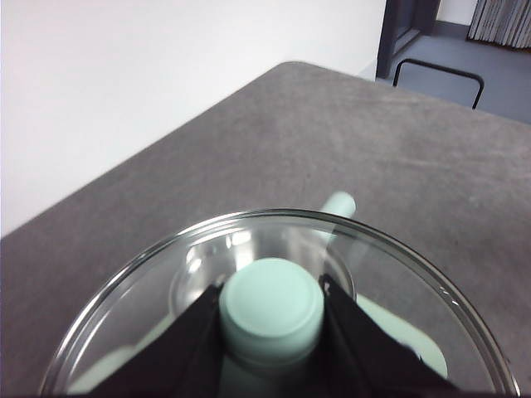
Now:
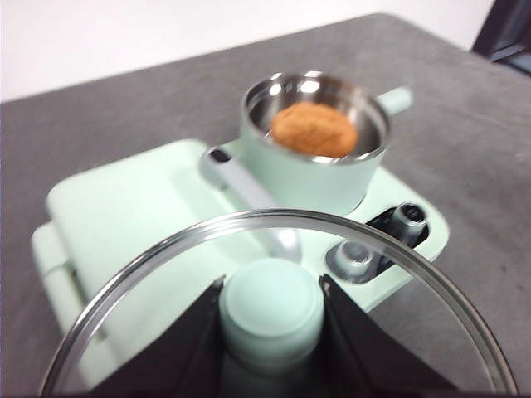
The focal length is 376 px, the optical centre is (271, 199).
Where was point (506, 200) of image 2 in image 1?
[480, 263]
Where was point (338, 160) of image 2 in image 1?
hidden
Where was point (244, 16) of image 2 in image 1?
[144, 118]
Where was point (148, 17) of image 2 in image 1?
[28, 162]
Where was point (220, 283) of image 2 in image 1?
on the gripper
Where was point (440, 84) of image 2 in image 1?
[369, 133]
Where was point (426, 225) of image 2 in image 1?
hidden
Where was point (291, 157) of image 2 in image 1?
hidden
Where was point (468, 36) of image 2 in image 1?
[371, 49]
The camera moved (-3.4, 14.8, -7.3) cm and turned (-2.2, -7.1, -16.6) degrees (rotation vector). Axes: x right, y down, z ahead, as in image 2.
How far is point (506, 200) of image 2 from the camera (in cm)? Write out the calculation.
Match in image 1: (480, 263)
Lens distortion: small
Without the rotation = (480, 263) rotated by (2.2, 7.1, 16.6) degrees = (515, 321)
Shift in y = 321 - 200 = 121 px
Pixels from centre = 321 - 199 = 122 px
Depth = (focal length * move down - pixels from centre * move ahead) / shift = (376 * 14.8 - 122 * (-7.3)) / 121 = (5564.8 - (-890.6)) / 121 = 6455.4 / 121 = 53.4 cm
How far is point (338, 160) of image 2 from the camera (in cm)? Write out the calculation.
Match in image 1: hidden, so can't triangulate
Estimated depth: about 33.8 cm
